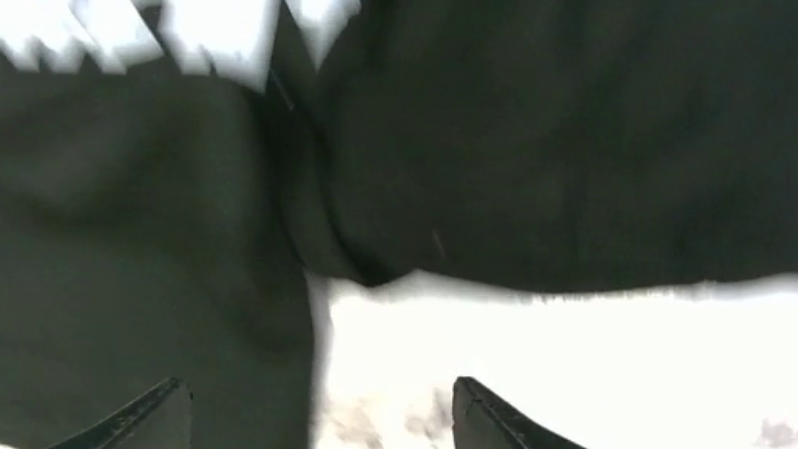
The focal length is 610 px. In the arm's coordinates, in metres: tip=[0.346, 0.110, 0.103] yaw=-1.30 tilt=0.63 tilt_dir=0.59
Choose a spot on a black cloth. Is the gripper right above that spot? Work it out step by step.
Black cloth: pixel (557, 114)
Going straight down, the gripper lands at: (377, 302)
Error right in the image ≈ 0.060 m
Error up in the image ≈ 0.066 m
Image right, in the arm's axes = (cos(yaw), sin(yaw)) = (cos(-1.30), sin(-1.30)) = (0.267, -0.964)
Image up, in the arm's axes = (-sin(yaw), cos(yaw)) = (0.964, 0.267)
Move = error right * image right + error up * image up = 0.060 * (0.267, -0.964) + 0.066 * (0.964, 0.267) = (0.080, -0.040) m
Target = tip + move = (0.346, 0.110) + (0.080, -0.040) = (0.426, 0.070) m
Distance to move = sqrt(0.080^2 + (-0.040)^2) = 0.089 m
Lined up (within 0.02 m)? 0.089 >= 0.02, so no
